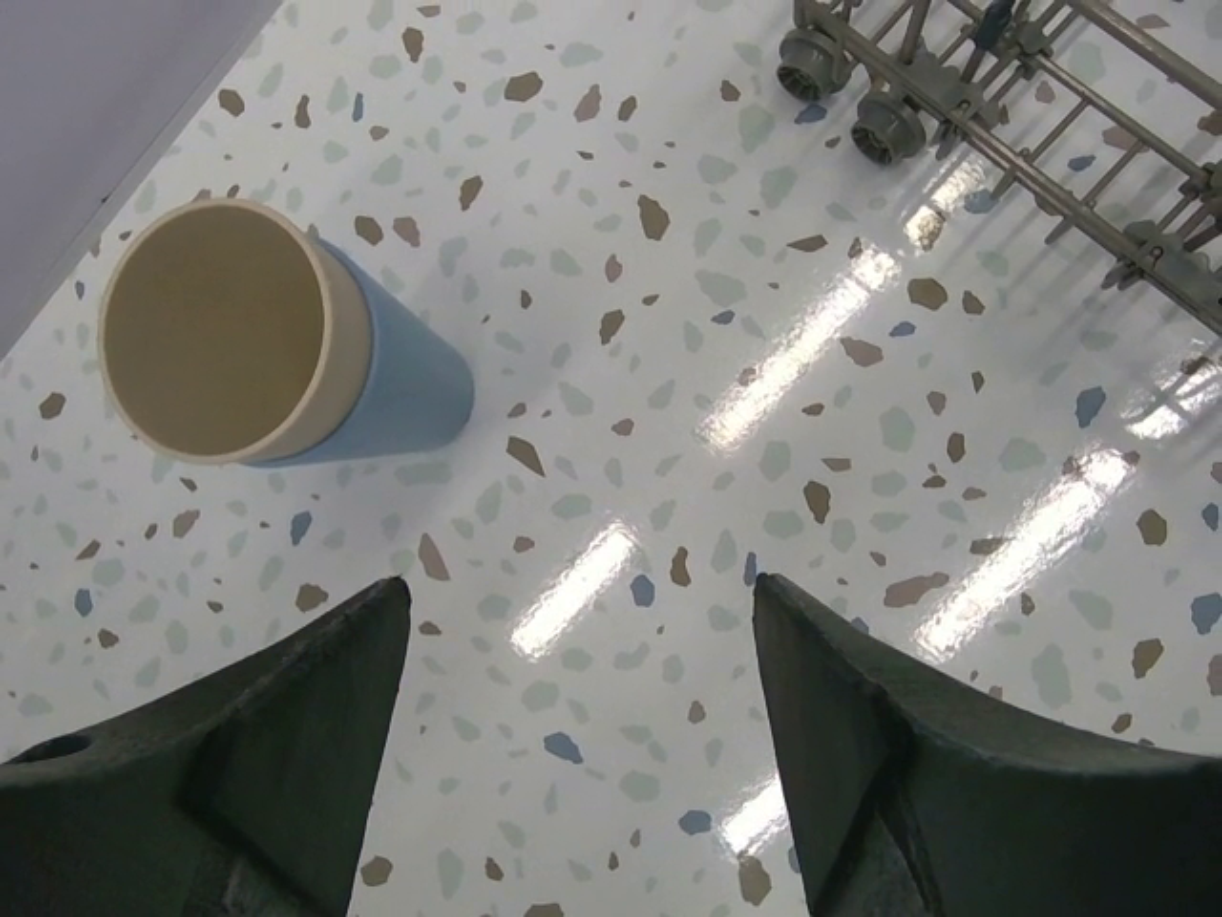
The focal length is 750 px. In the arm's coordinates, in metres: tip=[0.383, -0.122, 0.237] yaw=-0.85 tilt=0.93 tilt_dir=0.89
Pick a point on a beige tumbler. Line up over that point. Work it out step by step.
Beige tumbler: at (235, 339)
Going straight down, the gripper lands at: (698, 546)
Offset right in the image ≈ -0.168 m
Offset up in the image ≈ 0.083 m
Image right, in the arm's axes = (cos(yaw), sin(yaw)) = (cos(-0.85), sin(-0.85)) = (0.660, -0.751)
Image up, in the arm's axes = (-sin(yaw), cos(yaw)) = (0.751, 0.660)
Move = offset right × image right + offset up × image up = -0.168 × (0.660, -0.751) + 0.083 × (0.751, 0.660) = (-0.049, 0.181) m
Target = tip + move = (0.383, -0.122) + (-0.049, 0.181) = (0.334, 0.059) m
Distance to move = √((-0.049)² + 0.181²) = 0.188 m
Lined up before moving (within 0.02 m)? 0.188 ≥ 0.02, so no
